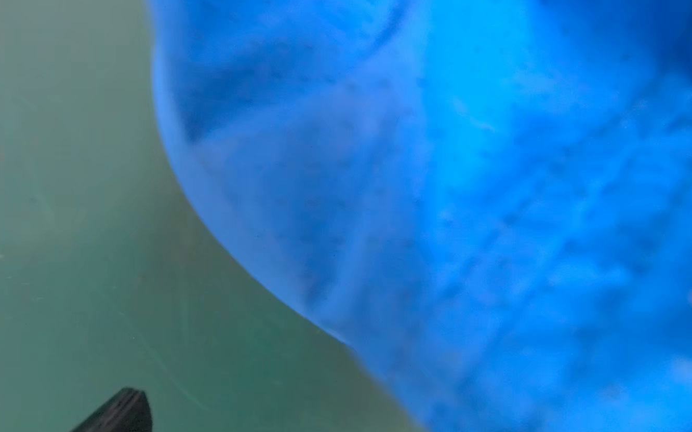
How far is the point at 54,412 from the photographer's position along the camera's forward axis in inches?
8.24

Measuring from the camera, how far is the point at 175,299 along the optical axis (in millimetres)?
168

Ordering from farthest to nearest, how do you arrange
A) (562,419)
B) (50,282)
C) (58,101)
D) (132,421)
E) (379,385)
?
(50,282)
(58,101)
(379,385)
(562,419)
(132,421)

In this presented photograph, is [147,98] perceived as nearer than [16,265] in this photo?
Yes

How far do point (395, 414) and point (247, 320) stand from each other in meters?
0.073

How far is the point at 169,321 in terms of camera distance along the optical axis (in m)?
0.171

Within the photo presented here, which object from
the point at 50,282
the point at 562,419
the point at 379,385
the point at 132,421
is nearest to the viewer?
the point at 132,421

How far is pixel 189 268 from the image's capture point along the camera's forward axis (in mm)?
162

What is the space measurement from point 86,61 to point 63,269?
11.0 centimetres

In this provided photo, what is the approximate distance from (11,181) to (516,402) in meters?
0.276

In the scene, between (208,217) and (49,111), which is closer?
(208,217)

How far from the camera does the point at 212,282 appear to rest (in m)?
0.160

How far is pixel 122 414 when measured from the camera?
8.0 cm

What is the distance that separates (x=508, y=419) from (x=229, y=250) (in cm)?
11.6

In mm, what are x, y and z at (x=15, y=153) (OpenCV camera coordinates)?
(-193, -34, 187)

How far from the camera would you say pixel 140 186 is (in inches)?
6.44

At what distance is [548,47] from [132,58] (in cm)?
16.5

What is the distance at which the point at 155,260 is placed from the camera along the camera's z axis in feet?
0.549

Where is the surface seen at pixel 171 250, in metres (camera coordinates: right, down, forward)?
(-0.086, 0.015, 0.164)

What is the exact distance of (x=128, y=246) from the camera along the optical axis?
171 millimetres

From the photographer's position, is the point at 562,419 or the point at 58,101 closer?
the point at 562,419

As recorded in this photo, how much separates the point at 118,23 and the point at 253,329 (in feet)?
0.483

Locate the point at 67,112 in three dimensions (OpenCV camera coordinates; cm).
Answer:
(-14.7, -5.1, 17.0)
